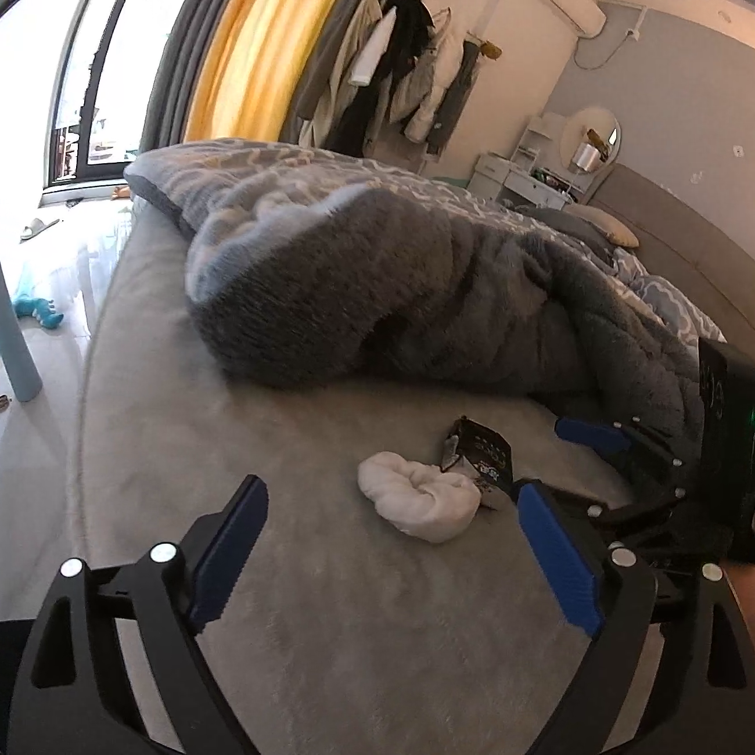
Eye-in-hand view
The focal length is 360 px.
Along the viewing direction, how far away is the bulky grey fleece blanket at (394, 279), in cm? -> Roughly 21.1 cm.
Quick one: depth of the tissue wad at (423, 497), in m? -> 0.188 m from the camera.
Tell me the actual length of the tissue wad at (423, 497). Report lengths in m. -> Somewhere around 0.072 m.
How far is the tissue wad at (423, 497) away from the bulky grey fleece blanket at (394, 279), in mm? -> About 128 mm apart.
